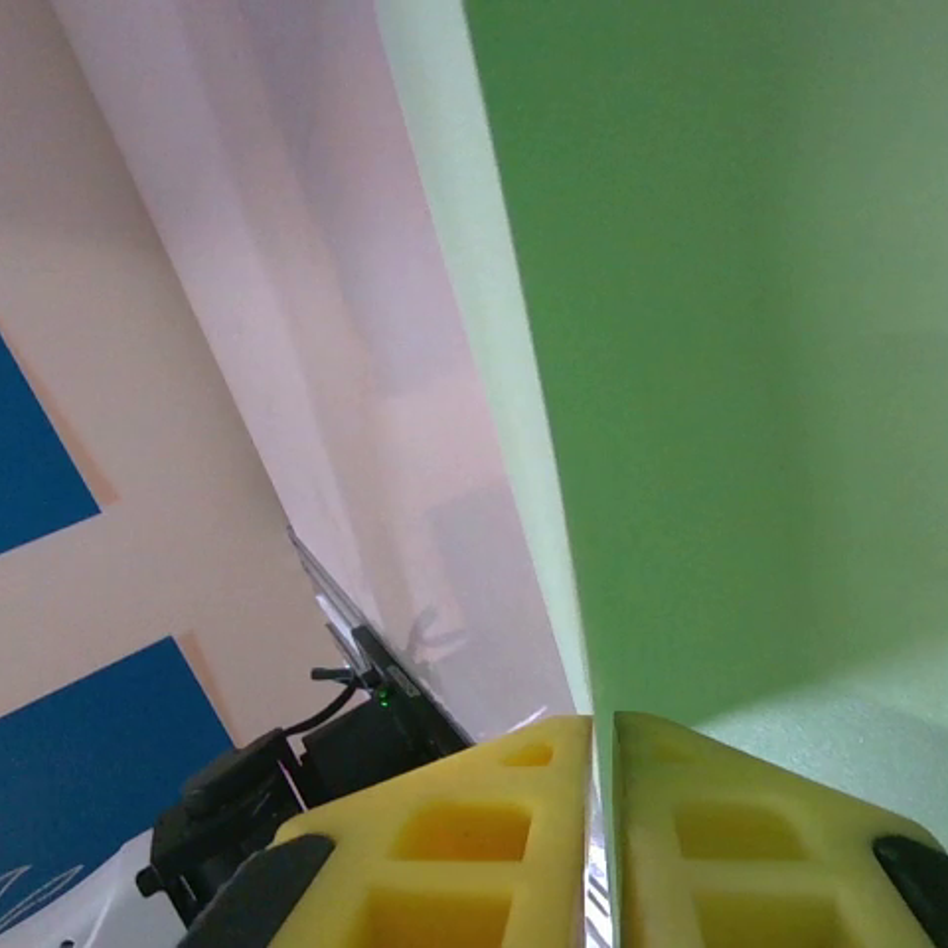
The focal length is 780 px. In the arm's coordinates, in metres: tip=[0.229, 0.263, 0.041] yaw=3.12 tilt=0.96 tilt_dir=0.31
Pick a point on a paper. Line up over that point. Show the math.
Paper: pixel (755, 356)
Where the gripper would land: (745, 654)
Offset right in the picture ≈ -0.010 m
Offset up in the picture ≈ 0.040 m
Picture right, in the arm's axes = (cos(yaw), sin(yaw)) = (cos(3.12), sin(3.12)) = (-1.000, 0.022)
Picture up, in the arm's axes = (-sin(yaw), cos(yaw)) = (-0.022, -1.000)
Move = offset right × picture right + offset up × picture up = -0.010 × (-1.000, 0.022) + 0.040 × (-0.022, -1.000) = (0.009, -0.040) m
New position = tip + move = (0.229, 0.263) + (0.009, -0.040) = (0.238, 0.223) m
Distance to move = √(0.009² + (-0.040)²) = 0.041 m
Lined up already (within 0.02 m)? 0.041 ≥ 0.02, so no
